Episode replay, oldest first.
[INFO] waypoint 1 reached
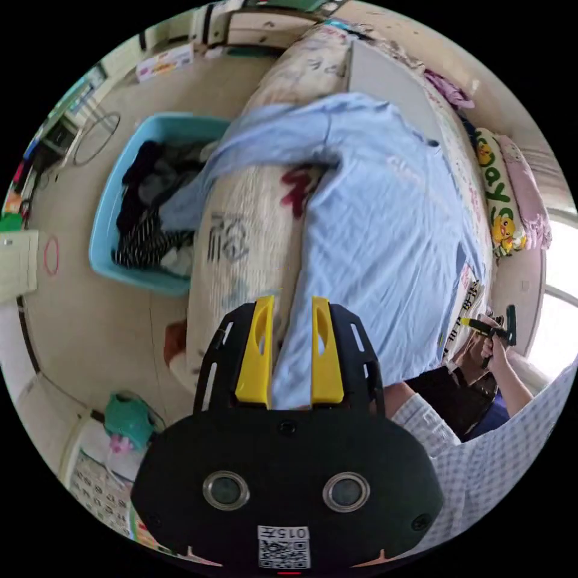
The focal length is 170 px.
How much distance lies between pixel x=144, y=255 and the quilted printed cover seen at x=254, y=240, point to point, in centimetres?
approximately 50.5 centimetres
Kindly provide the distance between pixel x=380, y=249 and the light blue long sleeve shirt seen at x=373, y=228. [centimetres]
approximately 4.2 centimetres
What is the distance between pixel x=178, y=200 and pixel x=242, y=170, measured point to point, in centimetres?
approximately 33.5 centimetres
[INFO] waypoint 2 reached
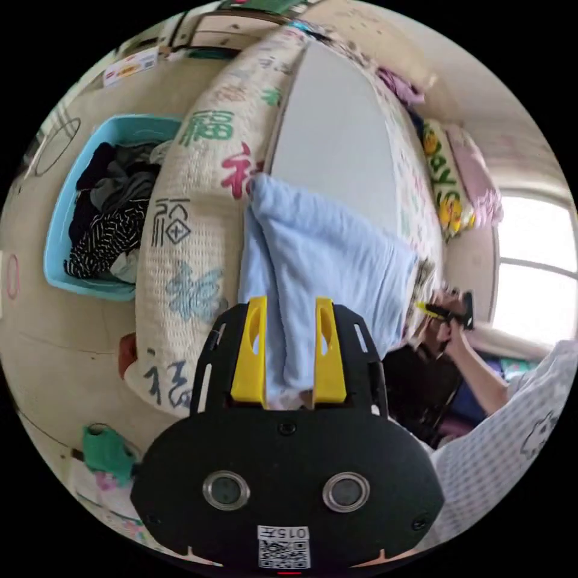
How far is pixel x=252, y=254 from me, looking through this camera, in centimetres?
approximately 24.7 centimetres
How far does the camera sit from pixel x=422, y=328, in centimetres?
approximately 74.5 centimetres
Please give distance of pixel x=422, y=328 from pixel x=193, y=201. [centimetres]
approximately 107.4 centimetres
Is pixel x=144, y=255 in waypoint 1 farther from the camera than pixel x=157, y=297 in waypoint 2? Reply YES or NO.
YES
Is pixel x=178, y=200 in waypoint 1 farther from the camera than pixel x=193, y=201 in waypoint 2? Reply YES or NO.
YES
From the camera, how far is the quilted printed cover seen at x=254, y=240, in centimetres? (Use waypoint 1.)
approximately 24.1 centimetres
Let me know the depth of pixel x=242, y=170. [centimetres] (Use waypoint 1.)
approximately 22.2 centimetres
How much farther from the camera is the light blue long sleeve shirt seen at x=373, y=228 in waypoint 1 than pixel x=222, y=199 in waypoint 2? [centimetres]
4.3 centimetres
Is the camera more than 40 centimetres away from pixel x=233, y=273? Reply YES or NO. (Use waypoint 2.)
NO
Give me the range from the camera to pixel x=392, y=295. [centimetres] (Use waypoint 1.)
approximately 32.7 centimetres
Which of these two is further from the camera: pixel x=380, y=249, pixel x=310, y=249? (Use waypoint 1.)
pixel x=380, y=249
